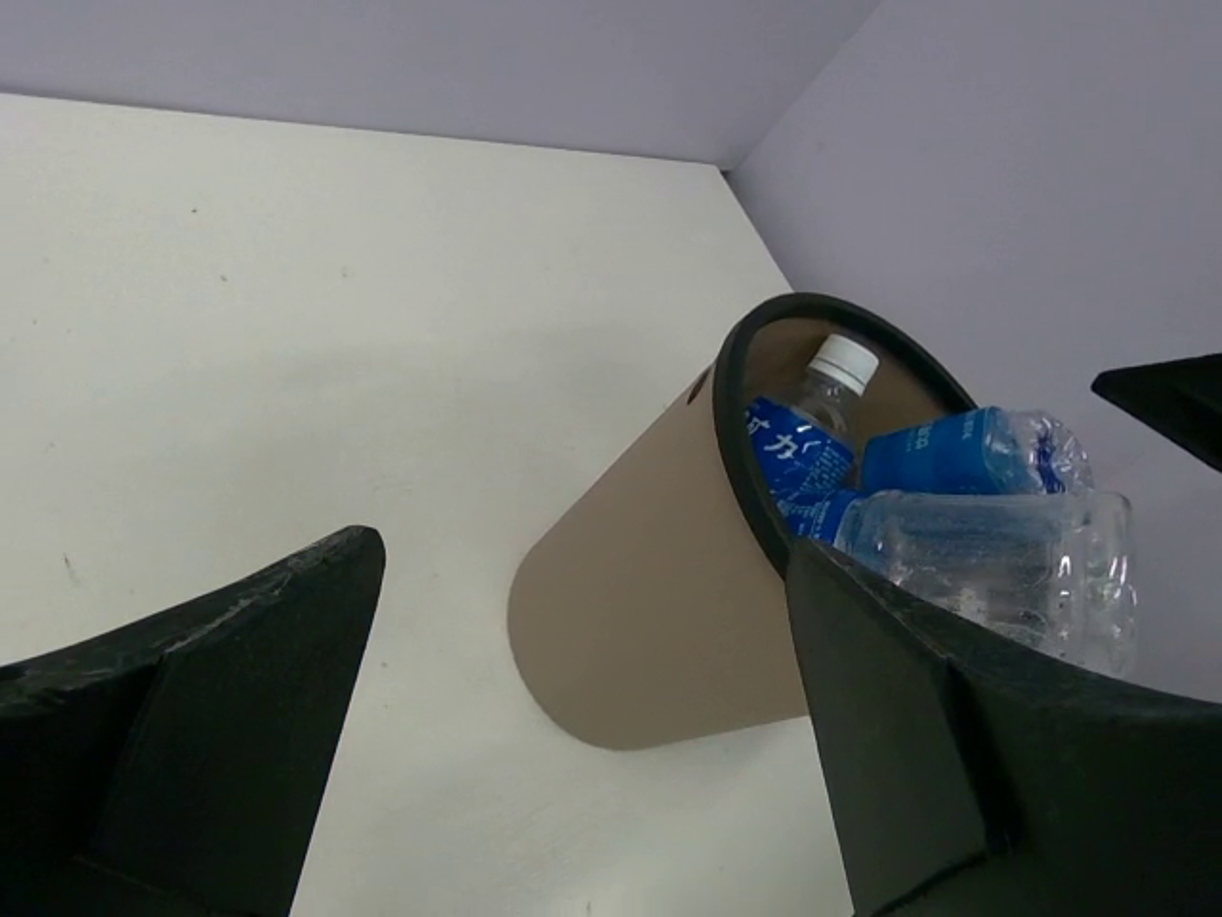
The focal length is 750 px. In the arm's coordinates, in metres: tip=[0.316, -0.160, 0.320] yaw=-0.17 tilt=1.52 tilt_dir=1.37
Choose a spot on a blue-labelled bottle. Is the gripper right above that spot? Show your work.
Blue-labelled bottle: pixel (986, 449)
Spot straight below the gripper: (271, 812)
Error right in the picture: about 0.212 m
Error up in the picture: about 0.125 m
Picture right, in the arm's axes = (cos(yaw), sin(yaw)) = (cos(-0.17), sin(-0.17)) = (0.986, -0.169)
Picture up, in the arm's axes = (-sin(yaw), cos(yaw)) = (0.169, 0.986)
Move = error right * picture right + error up * picture up = 0.212 * (0.986, -0.169) + 0.125 * (0.169, 0.986) = (0.230, 0.087) m
New position = tip + move = (0.316, -0.160) + (0.230, 0.087) = (0.546, -0.073) m
Length of the move = sqrt(0.230^2 + 0.087^2) = 0.246 m
Lined up (within 0.02 m)? 0.246 >= 0.02, so no
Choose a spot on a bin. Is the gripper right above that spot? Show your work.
Bin: pixel (652, 639)
Spot straight below the gripper: (271, 812)
Error right in the picture: about 0.126 m
Error up in the picture: about 0.066 m
Picture right, in the arm's axes = (cos(yaw), sin(yaw)) = (cos(-0.17), sin(-0.17)) = (0.986, -0.169)
Picture up, in the arm's axes = (-sin(yaw), cos(yaw)) = (0.169, 0.986)
Move = error right * picture right + error up * picture up = 0.126 * (0.986, -0.169) + 0.066 * (0.169, 0.986) = (0.135, 0.044) m
New position = tip + move = (0.316, -0.160) + (0.135, 0.044) = (0.451, -0.116) m
Length of the move = sqrt(0.135^2 + 0.044^2) = 0.142 m
Lined up (within 0.02 m)? 0.142 >= 0.02, so no
